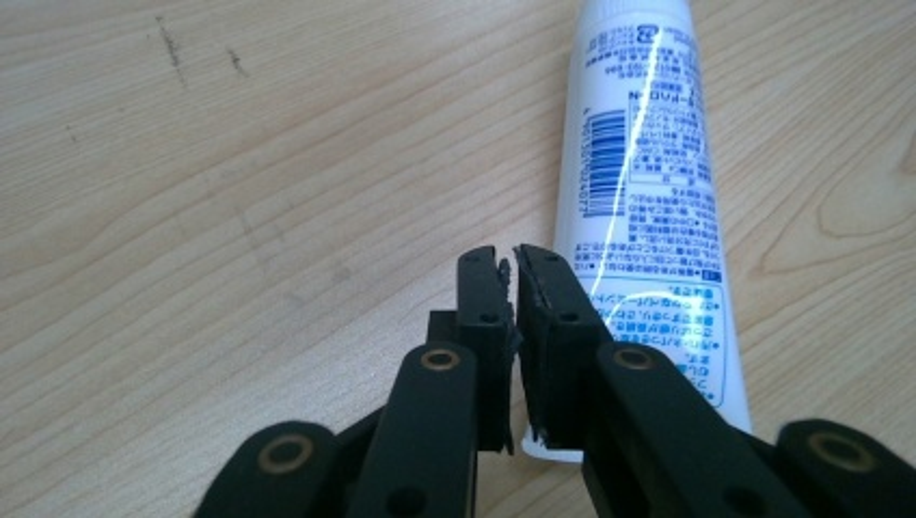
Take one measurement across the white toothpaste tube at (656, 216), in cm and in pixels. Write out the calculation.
Real span ≈ 4.5 cm
Endpoints: (556, 232), (716, 208)
Span in the image = √((716 − 556)² + (232 − 208)²) = 162 px
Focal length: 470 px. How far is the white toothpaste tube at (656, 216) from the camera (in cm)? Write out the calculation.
Distance from the camera = focal length × real span / span in the image = 470 × 4.5 / 162 = 13.1 cm
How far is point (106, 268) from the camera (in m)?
0.151
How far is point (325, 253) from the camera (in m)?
0.153
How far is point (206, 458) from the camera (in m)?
0.130
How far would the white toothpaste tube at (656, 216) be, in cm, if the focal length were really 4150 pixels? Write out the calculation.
Distance from the camera = focal length × real span / span in the image = 4150 × 4.5 / 162 = 115.3 cm
